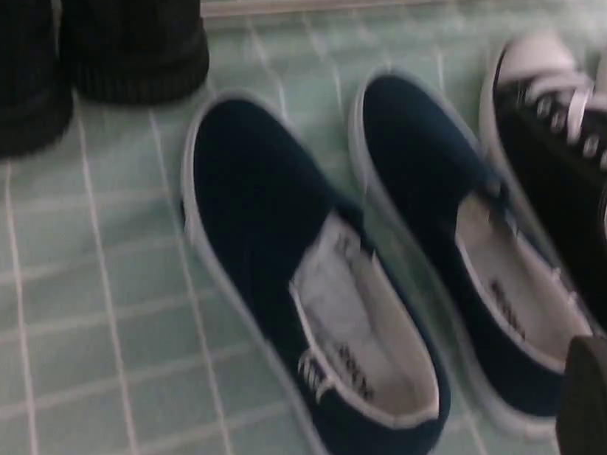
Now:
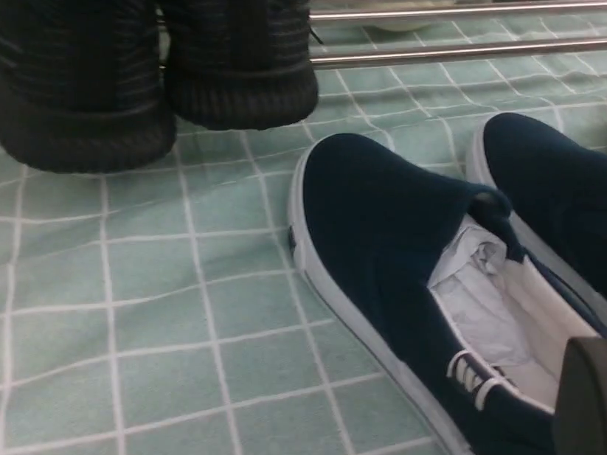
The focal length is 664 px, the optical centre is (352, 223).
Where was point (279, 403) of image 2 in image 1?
[166, 371]
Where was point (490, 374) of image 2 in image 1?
[327, 374]
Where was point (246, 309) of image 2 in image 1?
[141, 280]
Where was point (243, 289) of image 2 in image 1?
[139, 260]
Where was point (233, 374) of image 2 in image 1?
[128, 345]
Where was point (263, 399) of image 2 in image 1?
[153, 368]
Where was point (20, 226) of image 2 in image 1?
out of view
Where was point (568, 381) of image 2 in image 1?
on the gripper
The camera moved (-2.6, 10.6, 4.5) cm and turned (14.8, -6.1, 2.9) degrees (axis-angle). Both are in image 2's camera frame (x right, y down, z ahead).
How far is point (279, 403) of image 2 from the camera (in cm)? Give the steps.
In image 1: (166, 371)
Lens distortion: small
Without the rotation = (166, 371) rotated by (-14.8, 6.1, -2.9) degrees = (239, 569)
Shift in y = 569 − 403 = 166 px
Pixels from centre = 569 − 223 = 346 px
Depth = (focal length × move down − pixels from centre × move ahead) ÷ shift = (664 × 10.6 − 346 × 4.5) ÷ 166 = (7038.4 − 1557) ÷ 166 = 5481.4 ÷ 166 = 33.0 cm
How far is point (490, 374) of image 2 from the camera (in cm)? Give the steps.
In image 1: (327, 374)
Lens distortion: small
Without the rotation = (327, 374) rotated by (-14.8, 6.1, -2.9) degrees = (412, 570)
Shift in y = 570 − 374 = 196 px
Pixels from centre = 570 − 223 = 347 px
Depth = (focal length × move down − pixels from centre × move ahead) ÷ shift = (664 × 10.6 − 347 × 4.5) ÷ 196 = (7038.4 − 1561.5) ÷ 196 = 5476.9 ÷ 196 = 27.9 cm
